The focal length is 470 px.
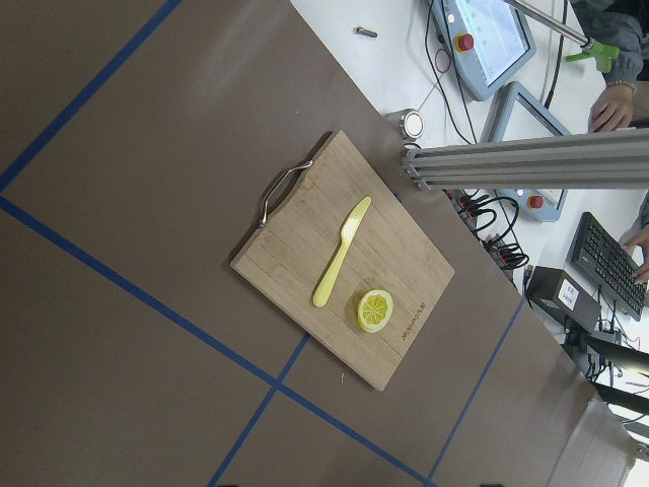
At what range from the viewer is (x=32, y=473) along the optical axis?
1.609 ft

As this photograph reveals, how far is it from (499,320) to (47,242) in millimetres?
771

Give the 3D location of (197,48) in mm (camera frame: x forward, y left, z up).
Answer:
(543, 147, 228)

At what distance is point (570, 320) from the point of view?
3.798 ft

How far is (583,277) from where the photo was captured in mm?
1270

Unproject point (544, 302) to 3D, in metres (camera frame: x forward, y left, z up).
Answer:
(1.118, -0.519, -0.134)

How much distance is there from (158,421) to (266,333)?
0.544ft

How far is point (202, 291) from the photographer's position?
0.574m

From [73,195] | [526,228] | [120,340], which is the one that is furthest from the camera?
[526,228]

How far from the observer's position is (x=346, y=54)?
0.780 metres

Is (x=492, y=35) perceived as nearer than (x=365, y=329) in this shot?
No

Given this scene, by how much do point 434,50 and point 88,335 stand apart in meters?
0.761

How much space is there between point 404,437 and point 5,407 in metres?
0.582

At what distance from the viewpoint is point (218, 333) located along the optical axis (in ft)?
1.940

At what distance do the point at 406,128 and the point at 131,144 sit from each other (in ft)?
1.538

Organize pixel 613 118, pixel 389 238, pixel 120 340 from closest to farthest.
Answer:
pixel 120 340 < pixel 389 238 < pixel 613 118

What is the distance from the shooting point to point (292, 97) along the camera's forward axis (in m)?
0.618

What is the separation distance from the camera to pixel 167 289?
1.805 feet

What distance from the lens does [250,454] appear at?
2.082 ft

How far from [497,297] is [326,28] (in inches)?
22.60

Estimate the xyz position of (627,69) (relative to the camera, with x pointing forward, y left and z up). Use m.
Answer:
(1.208, -0.778, 0.455)

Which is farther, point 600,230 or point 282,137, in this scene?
point 600,230
